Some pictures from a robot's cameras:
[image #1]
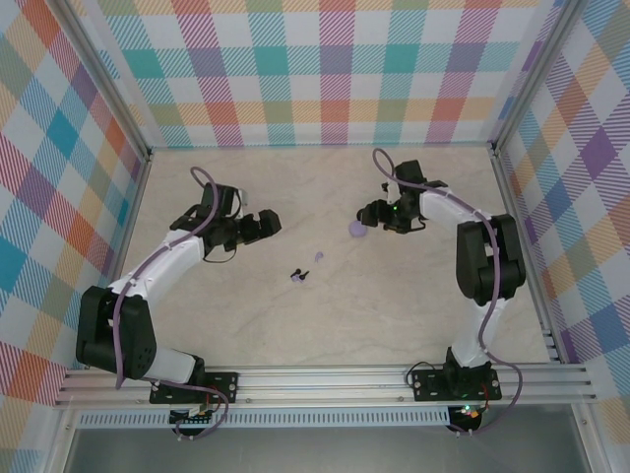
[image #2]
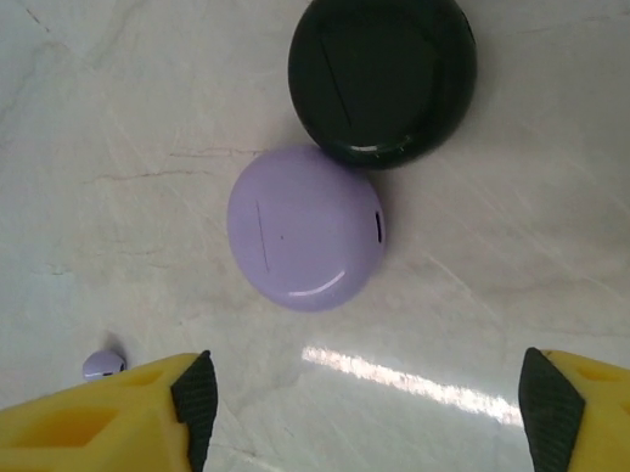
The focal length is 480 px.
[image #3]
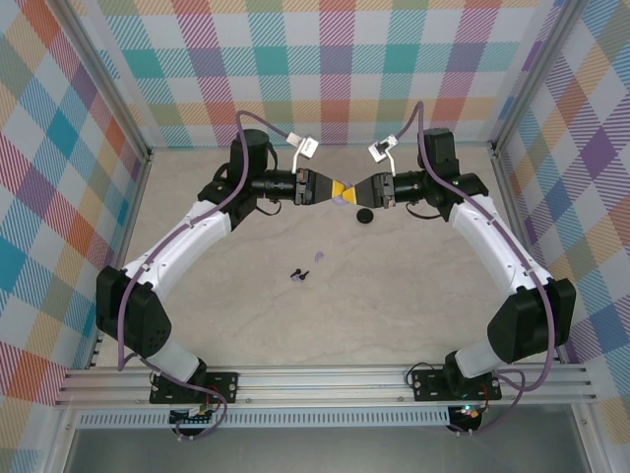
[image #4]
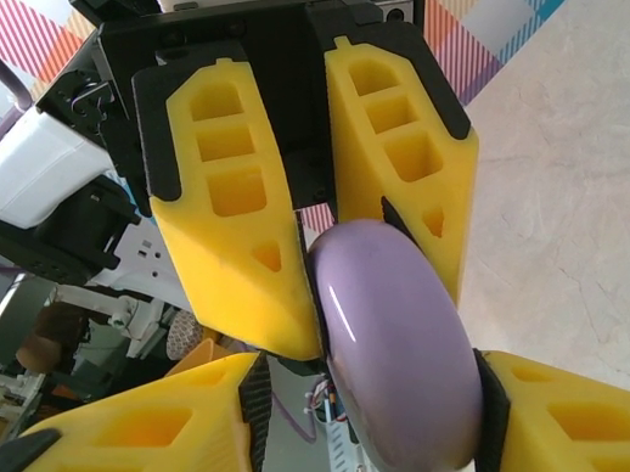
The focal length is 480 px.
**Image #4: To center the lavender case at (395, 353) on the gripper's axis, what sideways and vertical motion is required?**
I'd say 0.4 cm to the right and 2.0 cm up.

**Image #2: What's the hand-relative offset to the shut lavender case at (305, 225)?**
Move 1.6 cm to the left, 0.8 cm up and 4.4 cm forward.

